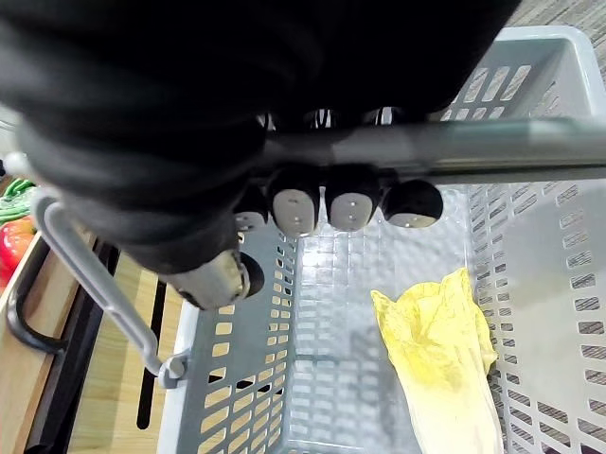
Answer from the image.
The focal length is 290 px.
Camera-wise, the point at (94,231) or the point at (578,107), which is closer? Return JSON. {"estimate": "point at (94,231)"}
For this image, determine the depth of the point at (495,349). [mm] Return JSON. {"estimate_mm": 256}
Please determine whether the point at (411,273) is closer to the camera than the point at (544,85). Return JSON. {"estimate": false}
